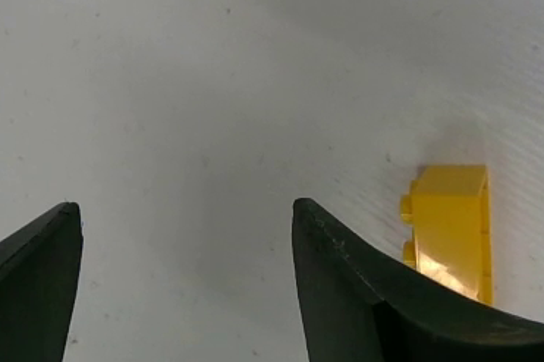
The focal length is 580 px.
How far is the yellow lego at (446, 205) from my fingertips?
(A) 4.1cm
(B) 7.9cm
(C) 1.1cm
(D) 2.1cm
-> (B) 7.9cm
